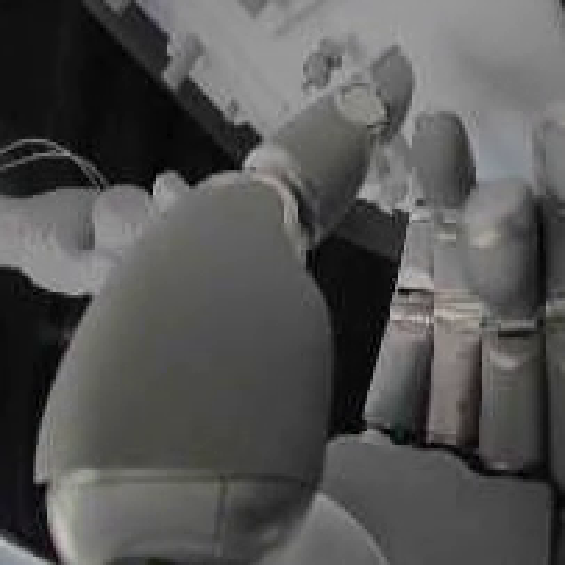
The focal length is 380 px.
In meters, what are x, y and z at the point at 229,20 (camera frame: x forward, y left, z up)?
(0.220, 0.039, 0.135)

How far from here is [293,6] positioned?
158 millimetres

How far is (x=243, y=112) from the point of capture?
34.5cm

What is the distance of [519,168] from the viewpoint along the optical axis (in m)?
0.14

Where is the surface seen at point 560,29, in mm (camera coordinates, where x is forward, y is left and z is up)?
(81, -84, 61)

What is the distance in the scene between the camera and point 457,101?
0.14 metres

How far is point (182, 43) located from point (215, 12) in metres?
0.06

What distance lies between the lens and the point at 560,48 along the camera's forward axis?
0.09 meters

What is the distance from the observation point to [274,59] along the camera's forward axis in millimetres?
232

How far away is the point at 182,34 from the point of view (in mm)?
276

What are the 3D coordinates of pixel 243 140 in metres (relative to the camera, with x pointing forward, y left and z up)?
(0.536, 0.060, 0.166)

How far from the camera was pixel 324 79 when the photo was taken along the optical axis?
156 millimetres

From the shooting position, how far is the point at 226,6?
0.21 metres
